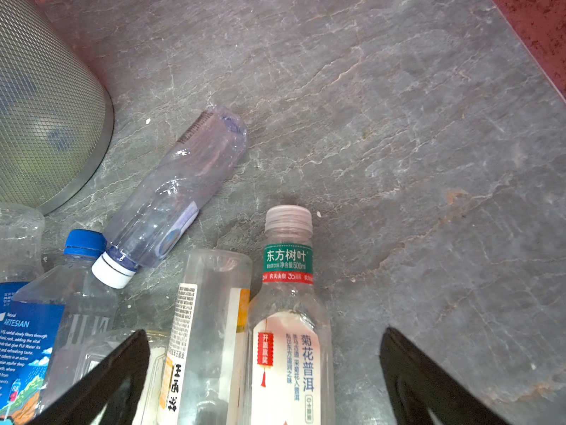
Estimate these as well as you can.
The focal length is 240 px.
(1) Suppose the white cap at (111, 273) gets carried past the green-collared bottle at (288, 396) to its far side. Would it go right or left across the image?
Solution: right
(2) To grab the blue-labelled bottle at (146, 227) from the side while staying clear of the green-collared bottle at (288, 396), approach from its right or left side, camera's view?
Solution: left
